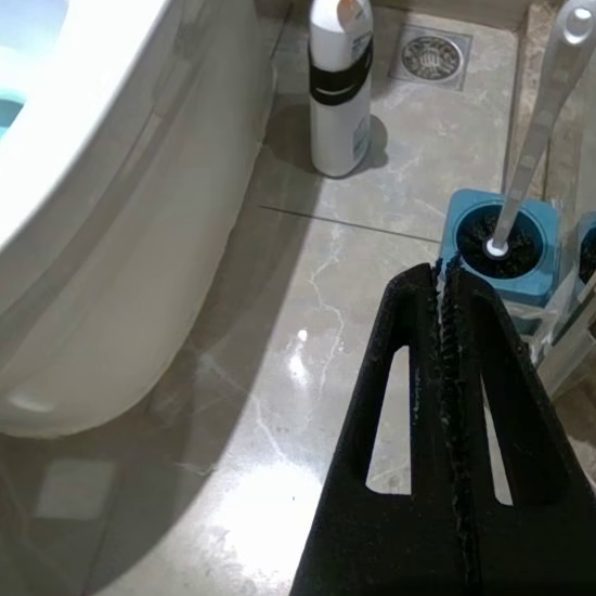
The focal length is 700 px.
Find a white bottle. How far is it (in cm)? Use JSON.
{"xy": [338, 74], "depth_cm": 70.0}
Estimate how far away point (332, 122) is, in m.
0.77
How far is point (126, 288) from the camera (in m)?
0.62
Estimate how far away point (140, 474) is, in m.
0.70
